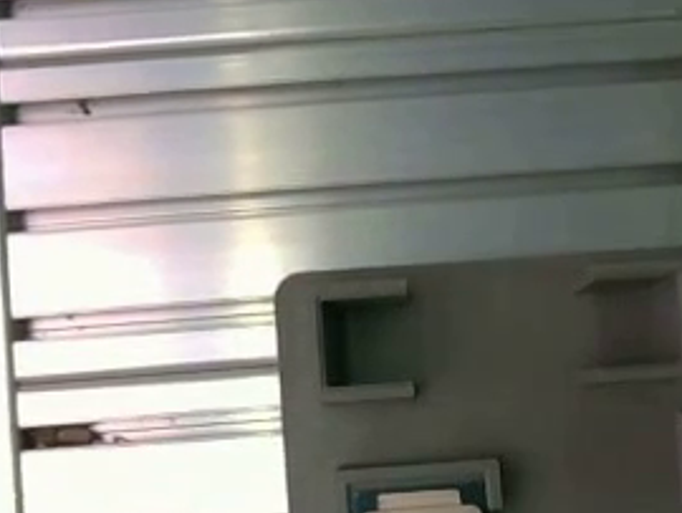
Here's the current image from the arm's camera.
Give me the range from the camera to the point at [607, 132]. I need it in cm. around 36.9 cm
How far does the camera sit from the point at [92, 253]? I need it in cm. around 37.6 cm
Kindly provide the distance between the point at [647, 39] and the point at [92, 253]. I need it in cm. around 22.1 cm
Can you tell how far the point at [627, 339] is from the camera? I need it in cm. around 35.2 cm
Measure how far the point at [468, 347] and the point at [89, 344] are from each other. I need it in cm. around 13.8 cm
